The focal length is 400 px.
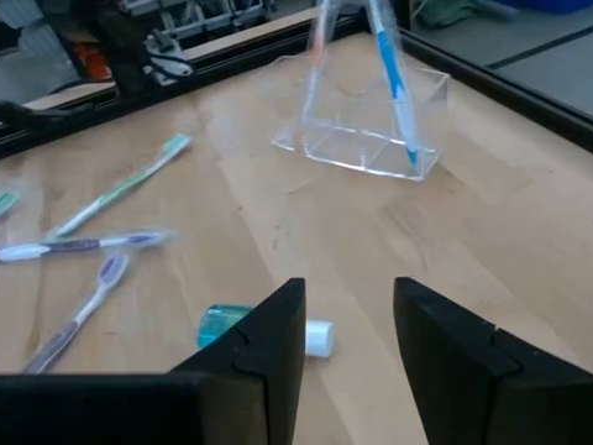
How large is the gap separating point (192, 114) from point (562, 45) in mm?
2487

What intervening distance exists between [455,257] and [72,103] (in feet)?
1.892

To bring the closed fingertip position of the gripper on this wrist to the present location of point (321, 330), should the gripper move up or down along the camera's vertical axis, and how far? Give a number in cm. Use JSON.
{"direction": "down", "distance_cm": 4.9}

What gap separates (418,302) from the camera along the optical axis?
8.7cm

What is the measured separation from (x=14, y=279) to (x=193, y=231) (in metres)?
0.171

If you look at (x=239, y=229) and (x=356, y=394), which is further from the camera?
(x=239, y=229)

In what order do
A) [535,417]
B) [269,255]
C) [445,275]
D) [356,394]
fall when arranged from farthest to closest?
[269,255], [445,275], [356,394], [535,417]

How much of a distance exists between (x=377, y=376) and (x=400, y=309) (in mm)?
163

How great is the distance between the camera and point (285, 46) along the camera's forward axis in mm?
615

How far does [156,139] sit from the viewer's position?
0.516 meters

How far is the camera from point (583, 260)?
269mm

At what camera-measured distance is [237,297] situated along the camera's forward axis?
308 millimetres

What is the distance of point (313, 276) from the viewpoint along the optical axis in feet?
1.010

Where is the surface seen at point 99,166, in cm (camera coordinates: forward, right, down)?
(49.5, -24.0, -6.9)

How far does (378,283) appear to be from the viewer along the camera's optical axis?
29.1cm

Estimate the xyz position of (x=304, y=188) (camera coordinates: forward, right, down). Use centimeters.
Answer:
(38.6, 0.8, -3.3)

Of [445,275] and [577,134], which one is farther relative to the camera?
[577,134]

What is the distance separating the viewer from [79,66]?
2.370m

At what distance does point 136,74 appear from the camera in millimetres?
568

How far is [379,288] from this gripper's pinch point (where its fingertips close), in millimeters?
187

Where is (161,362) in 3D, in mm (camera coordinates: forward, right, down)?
(281, -94, 98)

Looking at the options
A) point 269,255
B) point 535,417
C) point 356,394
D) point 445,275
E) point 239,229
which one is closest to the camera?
point 535,417

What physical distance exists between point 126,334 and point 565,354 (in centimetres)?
29.6

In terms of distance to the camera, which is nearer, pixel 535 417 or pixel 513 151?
pixel 535 417

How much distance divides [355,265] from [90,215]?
0.939ft

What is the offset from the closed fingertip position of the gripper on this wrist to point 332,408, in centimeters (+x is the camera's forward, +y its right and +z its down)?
(12.6, 0.7, 9.1)

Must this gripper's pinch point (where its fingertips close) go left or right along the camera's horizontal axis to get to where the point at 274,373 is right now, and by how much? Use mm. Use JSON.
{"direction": "left", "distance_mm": 18}
